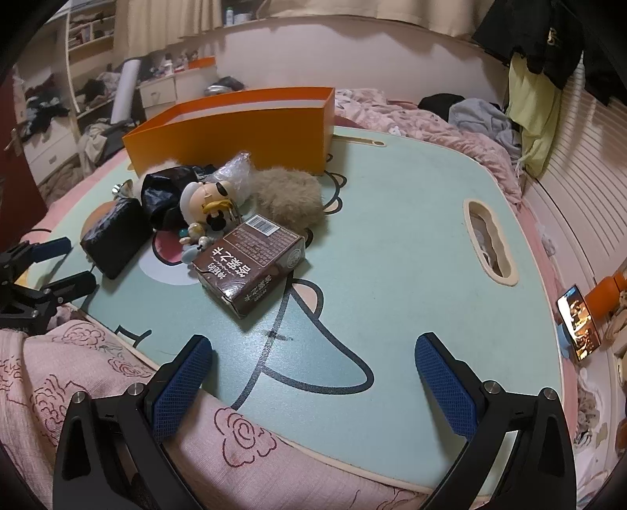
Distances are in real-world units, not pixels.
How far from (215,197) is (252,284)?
0.068m

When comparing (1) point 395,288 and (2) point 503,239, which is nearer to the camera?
(1) point 395,288

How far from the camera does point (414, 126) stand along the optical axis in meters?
0.781

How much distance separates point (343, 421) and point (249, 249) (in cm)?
9.9

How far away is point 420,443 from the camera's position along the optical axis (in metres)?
0.080

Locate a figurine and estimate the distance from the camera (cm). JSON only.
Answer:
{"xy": [208, 200], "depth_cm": 13.9}

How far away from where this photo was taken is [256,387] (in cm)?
10.0

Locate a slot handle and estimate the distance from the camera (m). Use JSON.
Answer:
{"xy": [490, 243], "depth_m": 0.174}

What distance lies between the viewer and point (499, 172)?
619 mm

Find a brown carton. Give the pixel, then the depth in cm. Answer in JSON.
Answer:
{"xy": [251, 263], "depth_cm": 12.3}

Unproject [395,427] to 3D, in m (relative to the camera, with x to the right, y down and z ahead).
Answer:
(0.037, 0.072, 0.087)

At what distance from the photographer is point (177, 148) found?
0.197 metres

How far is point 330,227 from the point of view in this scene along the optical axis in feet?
0.558

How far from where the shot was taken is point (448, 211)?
0.185 meters

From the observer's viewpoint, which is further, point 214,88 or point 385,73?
point 214,88

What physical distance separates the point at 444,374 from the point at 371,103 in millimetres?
1225

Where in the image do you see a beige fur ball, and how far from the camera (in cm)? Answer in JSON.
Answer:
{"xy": [290, 196], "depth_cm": 14.5}

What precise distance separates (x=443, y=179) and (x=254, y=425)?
268 mm

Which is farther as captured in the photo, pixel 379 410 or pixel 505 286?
pixel 505 286

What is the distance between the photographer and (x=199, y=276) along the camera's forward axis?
12.5 cm

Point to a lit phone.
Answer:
(580, 322)

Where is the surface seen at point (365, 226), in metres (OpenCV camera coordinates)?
(0.037, -0.029, 0.170)
